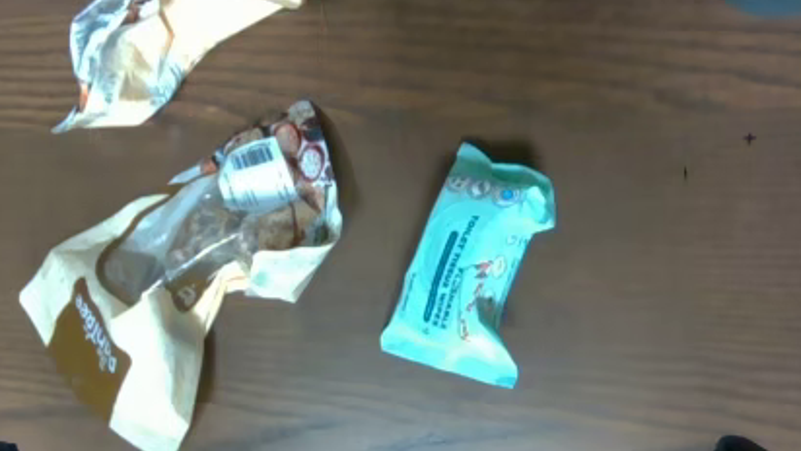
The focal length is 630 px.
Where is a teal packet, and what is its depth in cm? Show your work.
Location: (496, 201)
Edges: (443, 371), (524, 168)
Size in pixels = sqrt((524 - 443)^2 + (371 - 168)^2) = 219 px
Actual size ≈ 11.3 cm
Depth = focal length * actual size / size in pixels = 630 * 11.3 / 219 = 32.5 cm
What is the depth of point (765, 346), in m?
0.335
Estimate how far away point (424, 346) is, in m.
0.334
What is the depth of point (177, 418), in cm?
35.2
